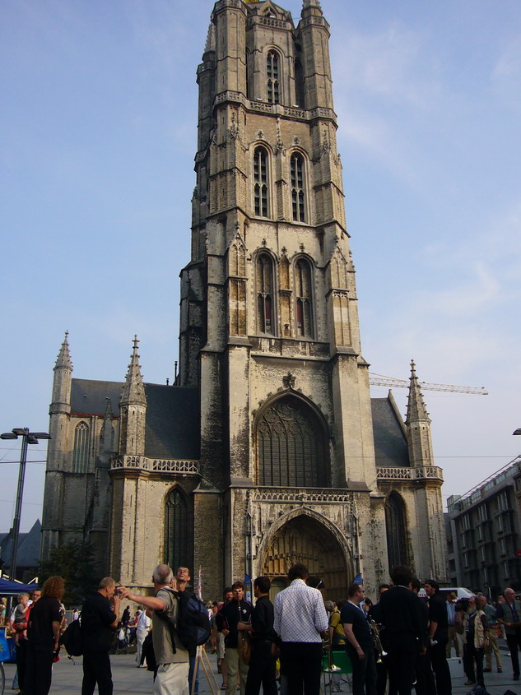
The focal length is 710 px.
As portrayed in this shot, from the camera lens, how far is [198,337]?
38.7 m

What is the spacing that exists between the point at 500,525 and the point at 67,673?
49.1 metres

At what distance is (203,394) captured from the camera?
103ft

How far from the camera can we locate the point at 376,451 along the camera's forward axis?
113 ft

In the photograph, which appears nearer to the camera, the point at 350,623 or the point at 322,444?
the point at 350,623

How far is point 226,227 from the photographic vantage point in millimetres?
34292

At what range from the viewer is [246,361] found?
1231 inches

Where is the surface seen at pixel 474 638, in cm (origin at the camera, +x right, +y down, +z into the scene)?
(332, 453, 1097)

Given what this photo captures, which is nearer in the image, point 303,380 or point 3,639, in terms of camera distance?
point 3,639

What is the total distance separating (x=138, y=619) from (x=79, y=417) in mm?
29802

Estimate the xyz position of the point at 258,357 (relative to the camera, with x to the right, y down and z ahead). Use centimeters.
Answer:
(-8, 46, 3237)

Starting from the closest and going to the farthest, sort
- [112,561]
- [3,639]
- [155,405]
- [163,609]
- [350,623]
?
[163,609], [350,623], [3,639], [112,561], [155,405]

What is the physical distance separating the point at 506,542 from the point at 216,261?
36994 millimetres

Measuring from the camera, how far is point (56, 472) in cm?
4648

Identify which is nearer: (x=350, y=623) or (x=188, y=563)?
(x=350, y=623)

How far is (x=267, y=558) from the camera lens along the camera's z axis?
1161 inches

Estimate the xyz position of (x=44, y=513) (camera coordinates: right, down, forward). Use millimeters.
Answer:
(-14188, 10900, 46034)

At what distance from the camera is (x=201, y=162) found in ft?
142

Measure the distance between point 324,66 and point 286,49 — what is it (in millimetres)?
2573

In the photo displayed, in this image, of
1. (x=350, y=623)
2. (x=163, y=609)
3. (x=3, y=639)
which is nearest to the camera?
(x=163, y=609)

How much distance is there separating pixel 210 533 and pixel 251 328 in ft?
31.2

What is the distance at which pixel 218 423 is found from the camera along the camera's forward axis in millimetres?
31213

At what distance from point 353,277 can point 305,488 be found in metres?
11.2
